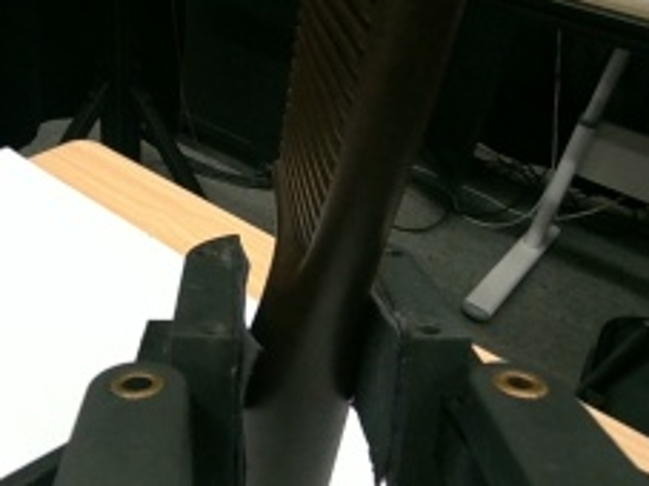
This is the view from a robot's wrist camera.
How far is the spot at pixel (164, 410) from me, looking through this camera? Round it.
6 cm
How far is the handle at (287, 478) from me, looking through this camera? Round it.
10 cm
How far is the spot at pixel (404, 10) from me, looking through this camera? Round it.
6 cm
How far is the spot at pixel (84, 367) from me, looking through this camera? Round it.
39 cm
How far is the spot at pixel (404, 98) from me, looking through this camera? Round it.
7 cm
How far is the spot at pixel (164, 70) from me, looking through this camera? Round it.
178 cm
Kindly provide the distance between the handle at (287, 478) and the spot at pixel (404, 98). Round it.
6 cm
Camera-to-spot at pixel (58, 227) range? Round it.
50 cm
